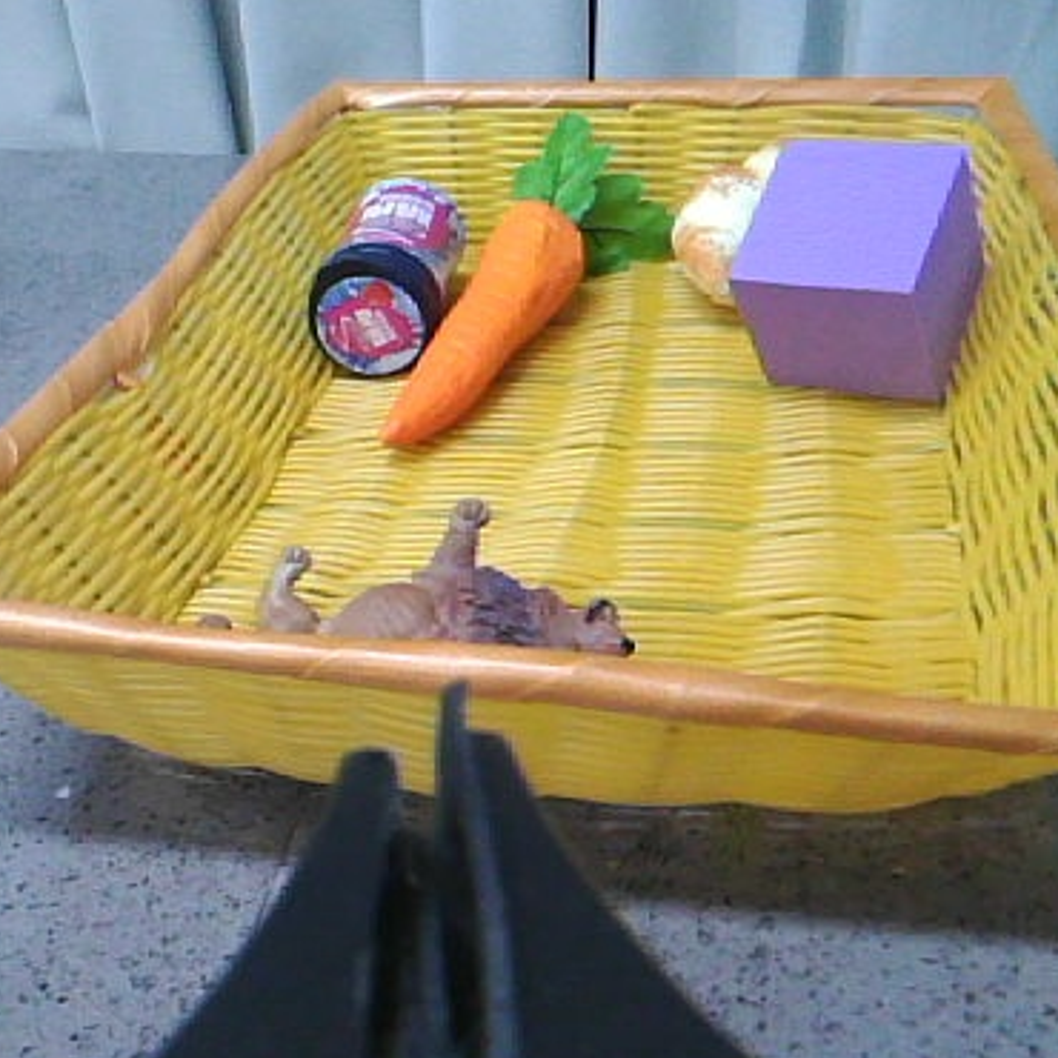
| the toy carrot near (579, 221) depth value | 567 millimeters |
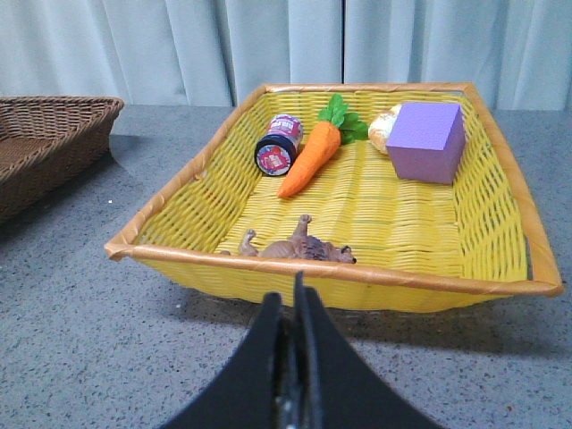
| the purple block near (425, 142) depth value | 439 millimeters |
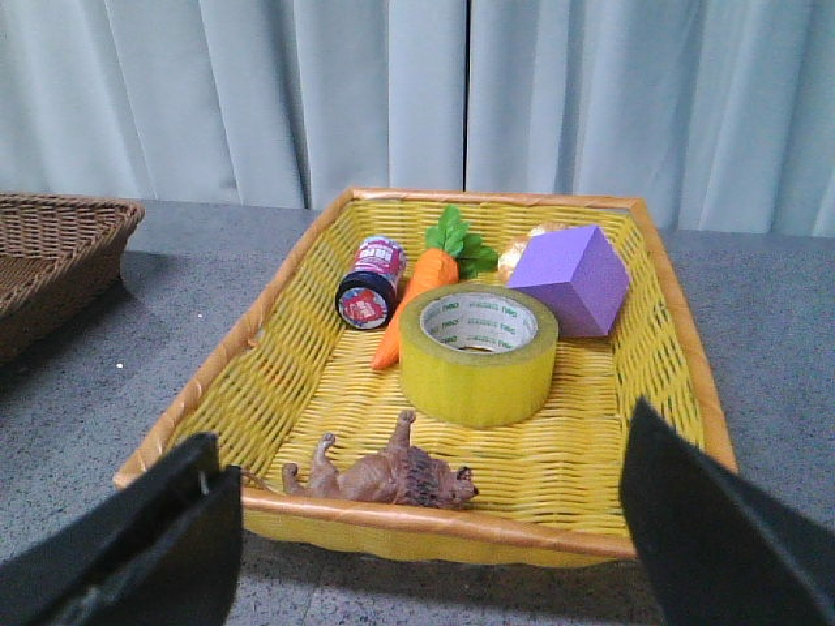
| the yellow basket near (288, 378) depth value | 449 millimeters |
